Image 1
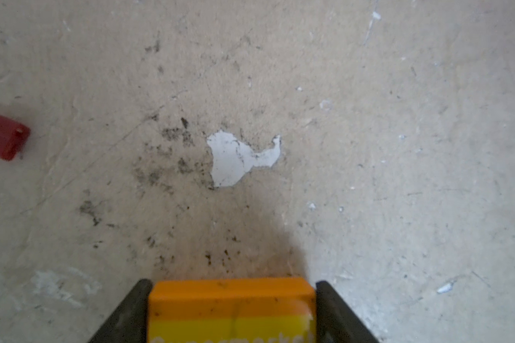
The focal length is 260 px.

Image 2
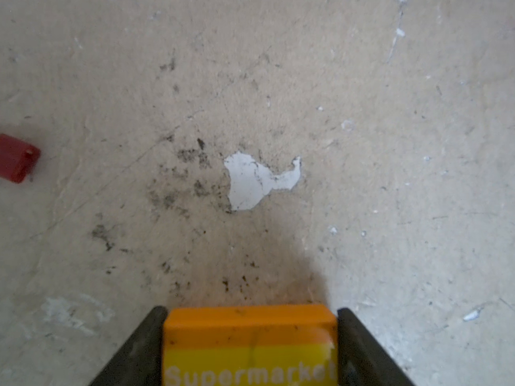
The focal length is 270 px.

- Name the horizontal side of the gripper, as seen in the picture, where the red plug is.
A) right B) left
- B
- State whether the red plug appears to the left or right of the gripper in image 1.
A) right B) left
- B
